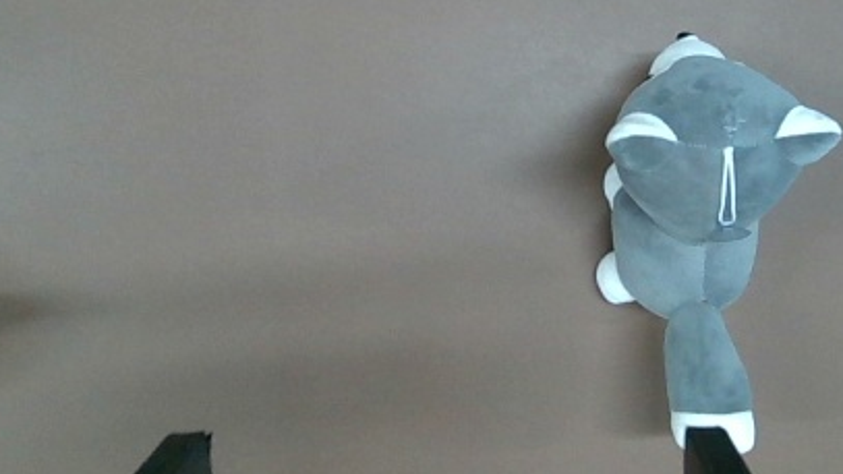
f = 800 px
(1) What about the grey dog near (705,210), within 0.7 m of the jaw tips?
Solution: Yes.
